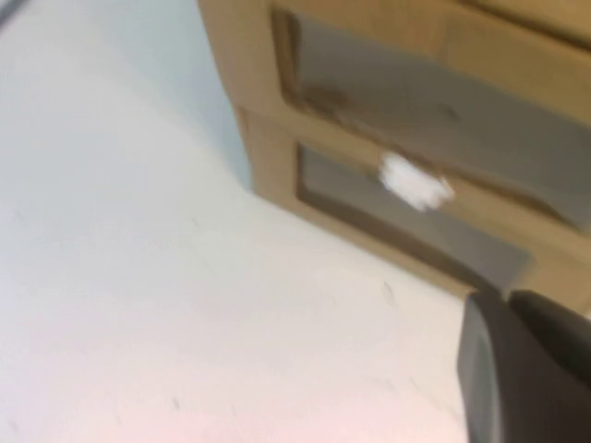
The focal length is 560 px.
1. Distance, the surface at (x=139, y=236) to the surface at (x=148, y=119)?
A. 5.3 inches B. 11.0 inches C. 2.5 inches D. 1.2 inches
A.
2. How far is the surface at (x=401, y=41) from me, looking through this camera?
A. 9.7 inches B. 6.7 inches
A.
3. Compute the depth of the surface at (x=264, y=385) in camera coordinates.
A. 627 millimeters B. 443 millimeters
B.
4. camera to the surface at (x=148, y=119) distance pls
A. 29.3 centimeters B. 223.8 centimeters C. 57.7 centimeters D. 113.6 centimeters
C.
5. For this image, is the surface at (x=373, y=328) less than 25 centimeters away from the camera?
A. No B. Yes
A.
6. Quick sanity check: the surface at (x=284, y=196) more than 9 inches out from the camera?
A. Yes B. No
A.
